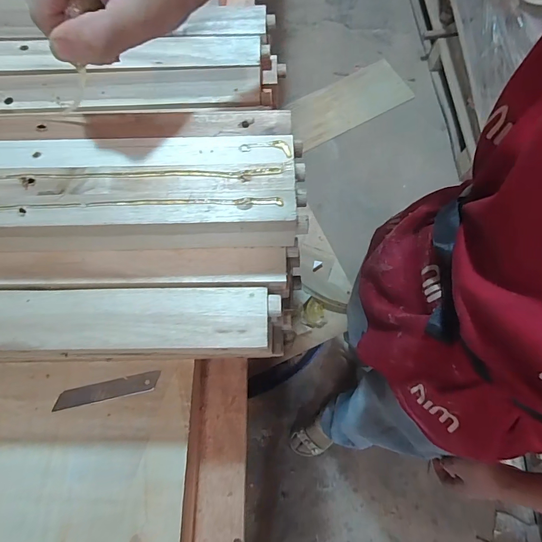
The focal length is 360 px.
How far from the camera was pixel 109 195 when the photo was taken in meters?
0.22

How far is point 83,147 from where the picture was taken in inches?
9.04

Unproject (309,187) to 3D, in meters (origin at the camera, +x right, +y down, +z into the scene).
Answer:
(0.156, -0.336, 1.452)

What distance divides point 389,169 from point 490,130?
4.006ft

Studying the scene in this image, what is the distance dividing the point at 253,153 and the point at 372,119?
149.5cm

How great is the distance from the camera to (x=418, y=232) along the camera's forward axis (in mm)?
423

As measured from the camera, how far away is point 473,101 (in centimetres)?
138.4

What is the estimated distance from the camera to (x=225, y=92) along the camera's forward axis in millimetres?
319

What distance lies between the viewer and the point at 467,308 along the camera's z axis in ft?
0.93

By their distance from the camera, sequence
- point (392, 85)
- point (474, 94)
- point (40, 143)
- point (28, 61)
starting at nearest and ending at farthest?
point (40, 143)
point (28, 61)
point (474, 94)
point (392, 85)

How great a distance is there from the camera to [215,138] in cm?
23.0

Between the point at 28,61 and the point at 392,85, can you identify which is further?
the point at 392,85

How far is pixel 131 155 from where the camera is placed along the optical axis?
0.23 meters

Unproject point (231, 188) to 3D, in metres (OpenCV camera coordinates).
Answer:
(-0.024, -0.050, 0.219)

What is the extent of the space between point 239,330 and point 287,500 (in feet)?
3.52

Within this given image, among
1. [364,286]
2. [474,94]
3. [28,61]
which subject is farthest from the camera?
[474,94]

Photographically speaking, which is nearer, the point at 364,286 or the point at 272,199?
the point at 272,199

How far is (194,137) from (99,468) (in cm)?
31.0

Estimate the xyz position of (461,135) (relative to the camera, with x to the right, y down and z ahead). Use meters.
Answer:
(0.797, -0.567, 1.516)

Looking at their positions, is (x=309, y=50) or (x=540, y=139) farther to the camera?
(x=309, y=50)

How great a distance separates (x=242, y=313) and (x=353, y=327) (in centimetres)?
56.3

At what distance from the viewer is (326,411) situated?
1.04 metres

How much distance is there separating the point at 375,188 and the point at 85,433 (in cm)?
133.1
